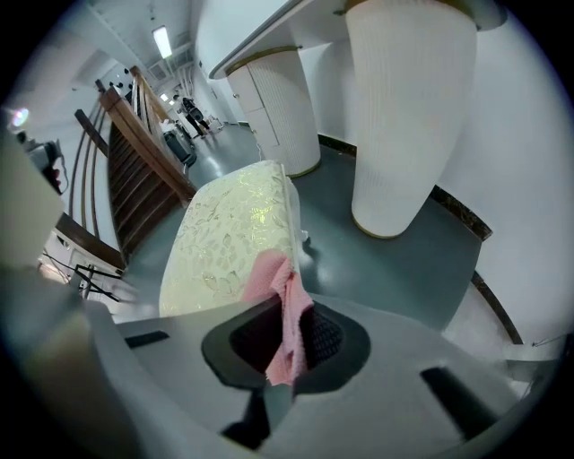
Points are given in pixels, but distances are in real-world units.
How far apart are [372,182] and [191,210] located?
0.512 m

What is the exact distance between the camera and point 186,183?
45.27 inches

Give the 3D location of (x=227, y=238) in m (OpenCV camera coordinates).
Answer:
(-0.086, 0.021, 0.188)

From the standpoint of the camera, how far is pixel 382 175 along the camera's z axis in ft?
1.071

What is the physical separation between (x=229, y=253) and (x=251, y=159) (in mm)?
1405

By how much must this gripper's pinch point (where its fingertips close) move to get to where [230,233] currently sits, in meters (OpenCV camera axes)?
(-0.075, -0.039, 0.085)

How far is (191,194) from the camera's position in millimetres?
1245

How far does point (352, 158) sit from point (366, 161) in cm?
65.1

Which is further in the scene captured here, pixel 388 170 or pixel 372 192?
pixel 372 192

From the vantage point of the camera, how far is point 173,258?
0.648 feet

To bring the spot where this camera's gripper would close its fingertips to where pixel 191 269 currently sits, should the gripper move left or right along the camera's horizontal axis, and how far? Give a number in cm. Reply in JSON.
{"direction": "left", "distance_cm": 13.5}

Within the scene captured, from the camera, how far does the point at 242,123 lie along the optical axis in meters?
2.458

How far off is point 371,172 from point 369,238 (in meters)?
0.317

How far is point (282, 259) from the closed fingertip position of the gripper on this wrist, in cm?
2.6

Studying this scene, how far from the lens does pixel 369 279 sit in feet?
1.513

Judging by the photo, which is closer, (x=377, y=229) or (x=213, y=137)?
(x=377, y=229)

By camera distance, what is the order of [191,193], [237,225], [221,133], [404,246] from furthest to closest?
[221,133] > [191,193] > [404,246] > [237,225]

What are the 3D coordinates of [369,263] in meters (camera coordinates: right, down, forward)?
(0.342, 0.162, 0.495)

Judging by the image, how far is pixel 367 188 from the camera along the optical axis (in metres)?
0.414

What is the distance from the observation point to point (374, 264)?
1.587 feet

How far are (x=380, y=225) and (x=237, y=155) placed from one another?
1.697m

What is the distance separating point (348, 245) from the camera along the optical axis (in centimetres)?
56.4

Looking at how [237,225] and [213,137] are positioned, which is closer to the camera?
[237,225]

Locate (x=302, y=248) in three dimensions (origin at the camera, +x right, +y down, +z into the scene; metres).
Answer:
(0.077, 0.116, 0.621)

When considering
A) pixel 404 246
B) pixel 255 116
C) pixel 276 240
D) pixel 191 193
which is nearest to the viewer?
pixel 276 240

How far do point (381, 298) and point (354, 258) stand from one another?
7.60 inches

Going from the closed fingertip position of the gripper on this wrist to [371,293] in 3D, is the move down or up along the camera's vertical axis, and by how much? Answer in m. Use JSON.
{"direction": "down", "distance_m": 0.214}
